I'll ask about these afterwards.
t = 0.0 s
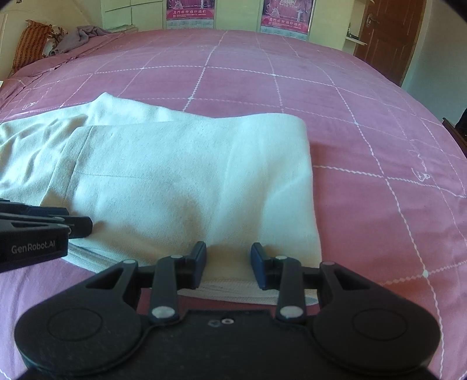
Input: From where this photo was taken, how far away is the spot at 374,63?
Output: About 172.6 cm.
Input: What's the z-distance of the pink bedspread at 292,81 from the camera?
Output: About 41.6 cm.
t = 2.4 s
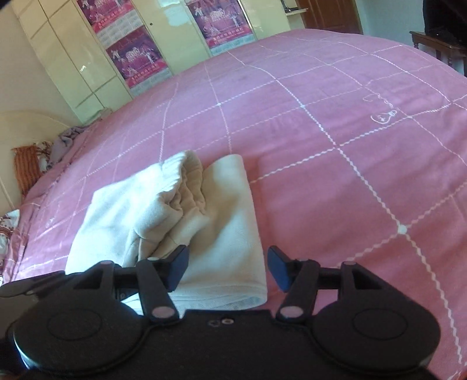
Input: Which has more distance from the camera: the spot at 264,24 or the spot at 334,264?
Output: The spot at 264,24.
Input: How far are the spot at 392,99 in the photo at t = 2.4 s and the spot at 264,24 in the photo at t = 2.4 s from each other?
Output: About 168.1 cm.
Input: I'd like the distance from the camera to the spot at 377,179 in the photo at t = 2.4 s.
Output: About 20.6 cm.
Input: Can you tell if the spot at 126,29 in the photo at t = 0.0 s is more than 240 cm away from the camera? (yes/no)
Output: No.
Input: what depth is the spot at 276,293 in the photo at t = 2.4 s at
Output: About 17.7 cm.
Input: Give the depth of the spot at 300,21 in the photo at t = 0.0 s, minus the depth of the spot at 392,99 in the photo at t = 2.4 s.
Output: 95.4 cm.
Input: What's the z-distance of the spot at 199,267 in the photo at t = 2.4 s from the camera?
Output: About 22.0 cm.
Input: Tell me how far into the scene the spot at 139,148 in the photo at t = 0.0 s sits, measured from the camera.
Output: About 22.2 cm.
